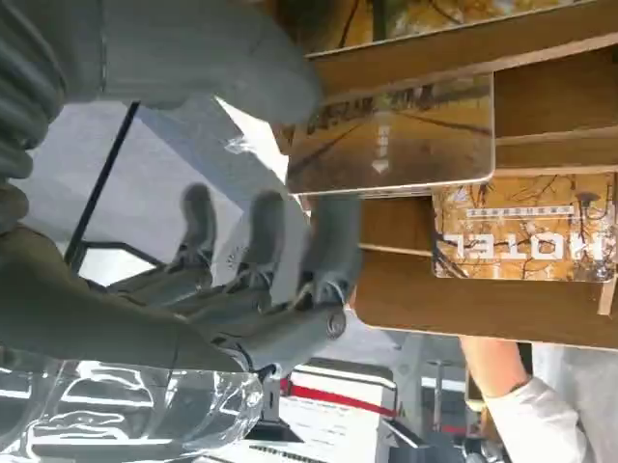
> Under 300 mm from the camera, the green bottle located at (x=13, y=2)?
I can't answer that: there isn't a green bottle in the photo.
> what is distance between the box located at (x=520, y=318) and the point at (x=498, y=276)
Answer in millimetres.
Approximately 32 mm.
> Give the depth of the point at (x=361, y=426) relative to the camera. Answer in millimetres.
3729 mm.
